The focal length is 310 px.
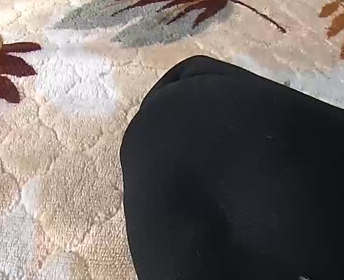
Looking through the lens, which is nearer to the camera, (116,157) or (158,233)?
(158,233)

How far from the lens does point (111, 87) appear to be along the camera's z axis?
17.5cm

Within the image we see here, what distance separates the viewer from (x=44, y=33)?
199mm

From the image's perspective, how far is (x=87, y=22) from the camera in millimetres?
207

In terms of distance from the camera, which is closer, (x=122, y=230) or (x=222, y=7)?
(x=122, y=230)

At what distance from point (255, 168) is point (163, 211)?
0.040m

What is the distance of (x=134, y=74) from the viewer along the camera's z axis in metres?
0.181

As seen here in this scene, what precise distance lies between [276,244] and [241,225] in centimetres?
1.5

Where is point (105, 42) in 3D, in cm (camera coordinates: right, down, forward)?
(-4.5, -6.5, 19.4)

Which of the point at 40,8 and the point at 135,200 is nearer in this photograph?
the point at 135,200

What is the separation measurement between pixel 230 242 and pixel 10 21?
0.229m

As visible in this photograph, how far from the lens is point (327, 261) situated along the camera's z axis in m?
0.099

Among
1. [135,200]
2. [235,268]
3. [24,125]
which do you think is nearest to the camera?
[235,268]

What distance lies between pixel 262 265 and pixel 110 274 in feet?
0.210

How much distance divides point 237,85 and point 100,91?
77 millimetres

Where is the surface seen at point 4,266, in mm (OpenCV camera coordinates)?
(-81, 50, 121)

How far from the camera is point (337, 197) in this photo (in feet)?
0.357

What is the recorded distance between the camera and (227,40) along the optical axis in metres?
0.200

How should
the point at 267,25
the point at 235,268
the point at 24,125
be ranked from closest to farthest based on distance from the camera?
the point at 235,268 → the point at 24,125 → the point at 267,25

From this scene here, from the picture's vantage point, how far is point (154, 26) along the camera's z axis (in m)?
0.204

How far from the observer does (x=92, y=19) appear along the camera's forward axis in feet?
0.684

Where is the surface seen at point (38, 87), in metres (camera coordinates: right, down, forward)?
(-0.080, -0.035, 0.174)

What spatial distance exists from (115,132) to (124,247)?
5.9cm
